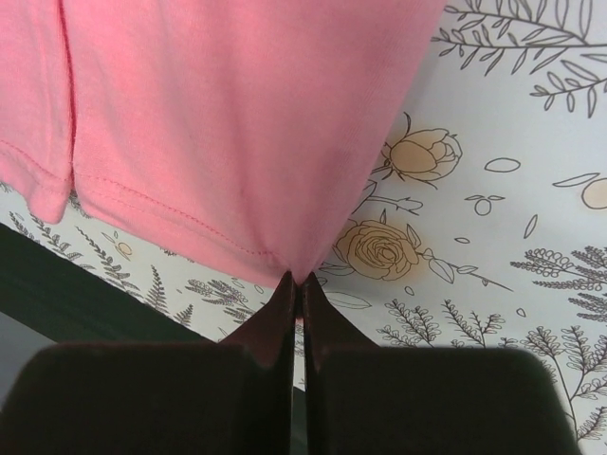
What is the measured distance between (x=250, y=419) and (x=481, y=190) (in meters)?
0.09

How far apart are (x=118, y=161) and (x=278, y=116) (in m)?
0.07

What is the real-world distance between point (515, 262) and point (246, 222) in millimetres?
91

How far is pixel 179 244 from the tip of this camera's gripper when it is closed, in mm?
53

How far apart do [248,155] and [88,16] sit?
62 mm

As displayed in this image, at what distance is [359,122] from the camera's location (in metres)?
0.10

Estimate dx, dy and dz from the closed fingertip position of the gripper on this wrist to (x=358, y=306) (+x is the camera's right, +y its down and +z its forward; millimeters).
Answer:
(24, 11, 2)

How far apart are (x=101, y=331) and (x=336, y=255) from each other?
193 mm

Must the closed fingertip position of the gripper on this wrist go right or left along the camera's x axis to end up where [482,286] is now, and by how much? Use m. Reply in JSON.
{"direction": "right", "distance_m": 0.062}

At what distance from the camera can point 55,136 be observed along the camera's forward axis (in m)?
0.14

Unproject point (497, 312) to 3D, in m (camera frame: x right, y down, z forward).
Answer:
(0.068, 0.028, 0.130)

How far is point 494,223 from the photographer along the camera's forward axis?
0.11 meters

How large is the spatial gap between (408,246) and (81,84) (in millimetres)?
125

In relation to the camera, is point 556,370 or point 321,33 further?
point 556,370

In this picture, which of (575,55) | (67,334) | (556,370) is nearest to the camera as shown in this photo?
(575,55)

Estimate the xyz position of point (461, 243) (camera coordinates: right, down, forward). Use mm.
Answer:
(50, 4, 118)

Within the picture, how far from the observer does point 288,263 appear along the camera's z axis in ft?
0.47

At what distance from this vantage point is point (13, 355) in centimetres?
35.0

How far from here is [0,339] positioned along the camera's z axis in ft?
1.10

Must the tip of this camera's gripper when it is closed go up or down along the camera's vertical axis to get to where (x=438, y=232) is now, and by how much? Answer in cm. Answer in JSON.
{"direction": "up", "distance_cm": 1.9}

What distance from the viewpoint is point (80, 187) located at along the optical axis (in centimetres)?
15.2

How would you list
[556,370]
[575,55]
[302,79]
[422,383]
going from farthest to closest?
[556,370]
[302,79]
[575,55]
[422,383]

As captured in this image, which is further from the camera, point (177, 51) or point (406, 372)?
point (177, 51)

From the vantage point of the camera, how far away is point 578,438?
156 mm

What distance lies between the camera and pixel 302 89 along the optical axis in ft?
0.34

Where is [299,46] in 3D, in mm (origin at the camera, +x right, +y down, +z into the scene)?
(-1, -49, 98)
